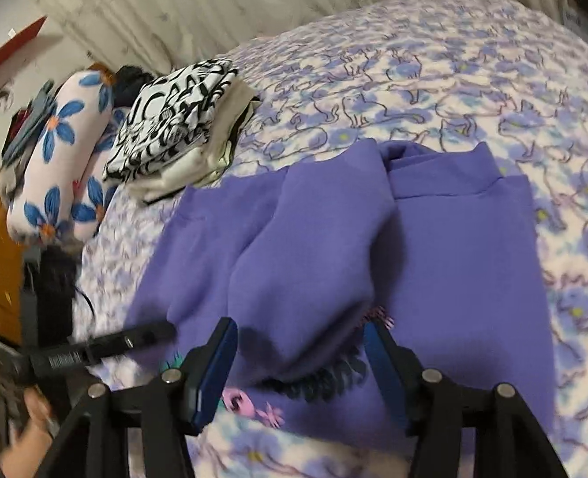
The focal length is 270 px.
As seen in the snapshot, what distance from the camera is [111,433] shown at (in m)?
0.05

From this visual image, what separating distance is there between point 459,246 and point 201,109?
44.5 centimetres

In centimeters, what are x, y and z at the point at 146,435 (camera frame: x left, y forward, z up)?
(3.8, 4.8, -5.0)

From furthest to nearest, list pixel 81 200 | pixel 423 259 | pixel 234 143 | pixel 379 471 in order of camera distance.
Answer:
pixel 81 200 → pixel 234 143 → pixel 423 259 → pixel 379 471

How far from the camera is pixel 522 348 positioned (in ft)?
0.45

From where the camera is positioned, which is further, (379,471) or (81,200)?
(81,200)

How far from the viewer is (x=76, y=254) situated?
2.483ft

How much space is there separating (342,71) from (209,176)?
13.59 inches

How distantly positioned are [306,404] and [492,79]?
1.714 ft

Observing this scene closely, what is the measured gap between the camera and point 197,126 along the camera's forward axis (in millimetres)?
425

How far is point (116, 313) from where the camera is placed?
408mm

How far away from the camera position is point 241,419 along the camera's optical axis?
21.7 cm

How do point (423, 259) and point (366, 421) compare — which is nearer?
point (366, 421)

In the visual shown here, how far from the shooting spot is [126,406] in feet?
0.20

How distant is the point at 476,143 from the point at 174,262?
0.45m

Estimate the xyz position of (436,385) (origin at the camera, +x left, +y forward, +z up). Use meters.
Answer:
(-0.043, 0.064, -0.044)

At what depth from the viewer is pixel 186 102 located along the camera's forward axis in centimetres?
45.2

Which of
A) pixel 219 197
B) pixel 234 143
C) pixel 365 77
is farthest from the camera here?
pixel 234 143

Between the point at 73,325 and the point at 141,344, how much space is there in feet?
1.74

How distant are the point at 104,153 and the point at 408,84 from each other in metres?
0.93

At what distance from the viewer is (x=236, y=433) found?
209 mm

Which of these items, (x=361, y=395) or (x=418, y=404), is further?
(x=361, y=395)

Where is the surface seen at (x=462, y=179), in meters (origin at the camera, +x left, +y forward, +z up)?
(-0.173, 0.234, 0.063)
